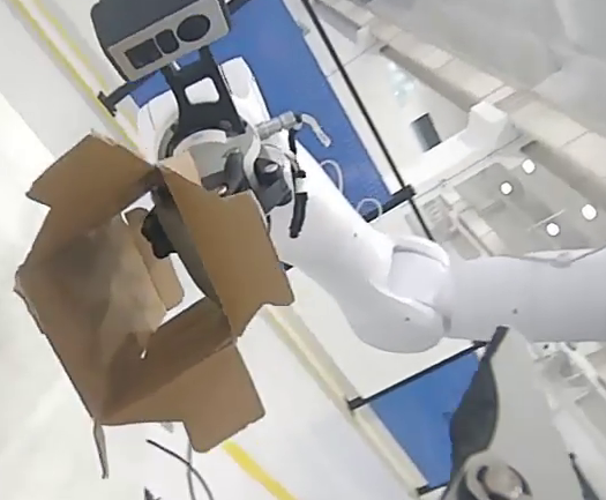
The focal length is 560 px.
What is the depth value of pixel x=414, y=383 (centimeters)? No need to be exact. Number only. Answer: 439
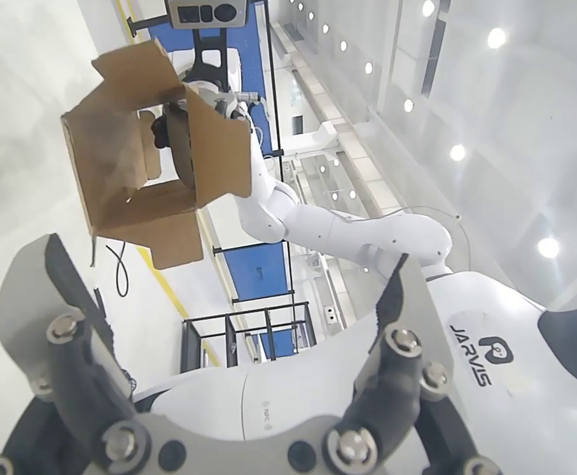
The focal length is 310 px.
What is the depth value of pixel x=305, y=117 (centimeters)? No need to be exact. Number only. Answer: 651
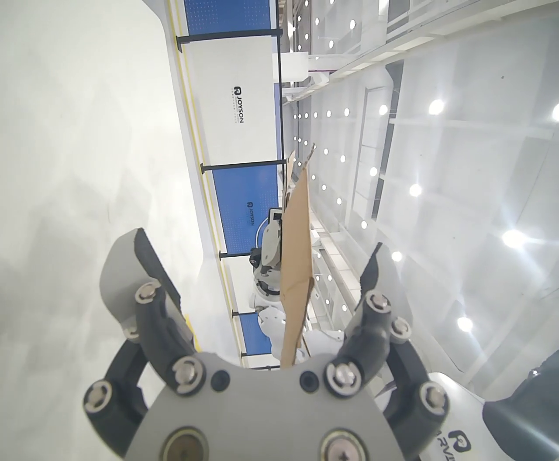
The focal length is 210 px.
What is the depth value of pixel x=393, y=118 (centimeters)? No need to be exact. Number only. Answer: 449
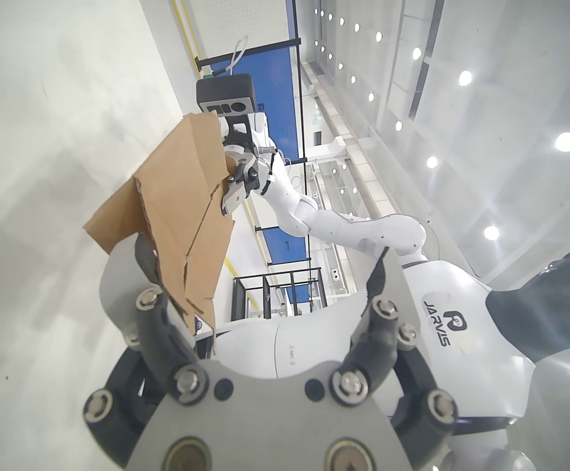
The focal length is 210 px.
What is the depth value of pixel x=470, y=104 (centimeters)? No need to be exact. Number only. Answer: 315
